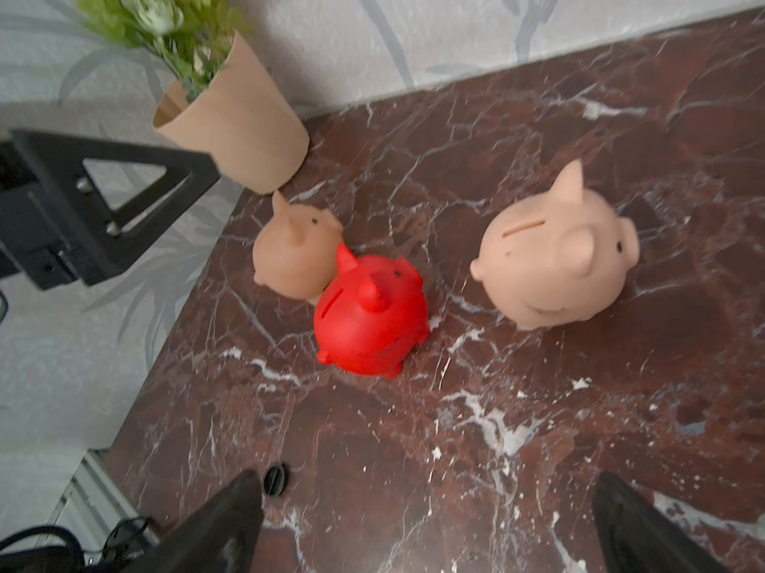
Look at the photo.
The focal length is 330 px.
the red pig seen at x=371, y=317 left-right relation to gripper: Left.
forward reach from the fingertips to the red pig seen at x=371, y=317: 19.4 cm.
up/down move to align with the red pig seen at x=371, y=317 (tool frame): Down 6.0 cm.
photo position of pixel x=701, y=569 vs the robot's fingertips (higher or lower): Lower.
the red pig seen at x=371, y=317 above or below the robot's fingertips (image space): Above.
